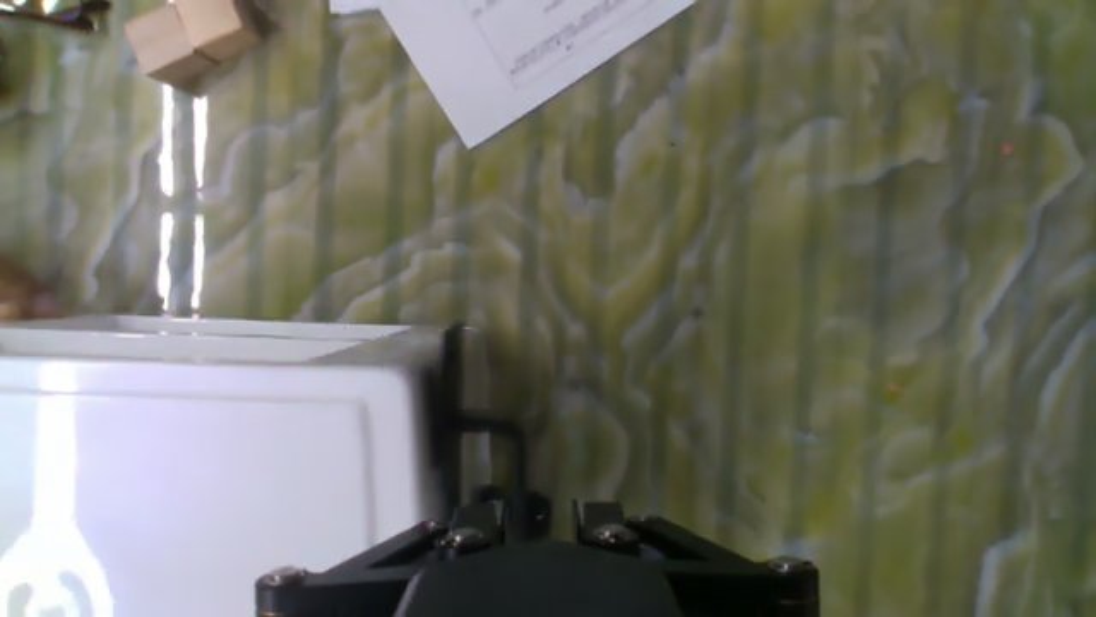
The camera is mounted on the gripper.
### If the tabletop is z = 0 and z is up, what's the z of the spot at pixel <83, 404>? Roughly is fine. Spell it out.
nineteen centimetres

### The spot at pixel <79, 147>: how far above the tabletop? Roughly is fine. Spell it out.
zero centimetres

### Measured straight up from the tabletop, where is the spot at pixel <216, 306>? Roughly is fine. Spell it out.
zero centimetres

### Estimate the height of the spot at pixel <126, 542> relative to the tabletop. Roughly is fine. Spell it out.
nineteen centimetres

